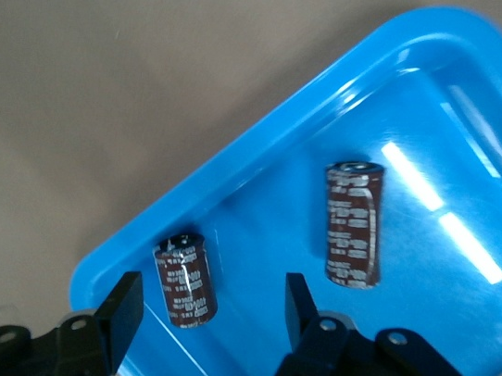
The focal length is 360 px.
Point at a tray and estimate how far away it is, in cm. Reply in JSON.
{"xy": [427, 100], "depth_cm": 18.4}
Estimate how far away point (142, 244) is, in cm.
19.5
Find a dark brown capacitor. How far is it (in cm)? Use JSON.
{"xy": [355, 181], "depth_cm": 16.9}
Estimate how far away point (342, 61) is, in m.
0.159
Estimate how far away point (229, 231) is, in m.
0.216
